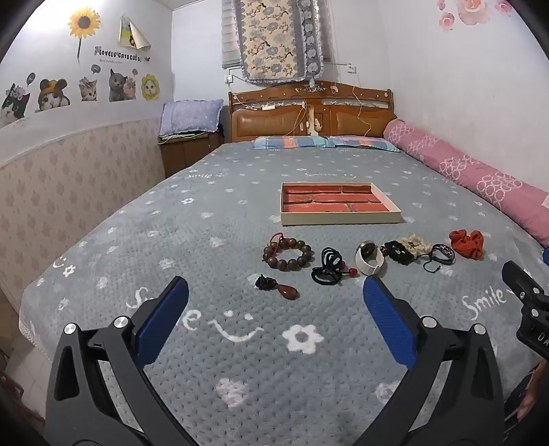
Is the distance from the camera to pixel (x=363, y=109) greater than the distance to pixel (x=219, y=373)?
A: Yes
B: No
A
Is it more than 80 centimeters from the camera to pixel (x=158, y=70)?
A: Yes
B: No
A
Which is further into the scene, pixel (x=128, y=273) or pixel (x=307, y=353)?
A: pixel (x=307, y=353)
B: pixel (x=128, y=273)
B
Work out how far pixel (x=420, y=164) is from the camera's viewpoint.
A: 118 centimeters
B: 31 centimeters
C: 231 centimeters
D: 61 centimeters
A
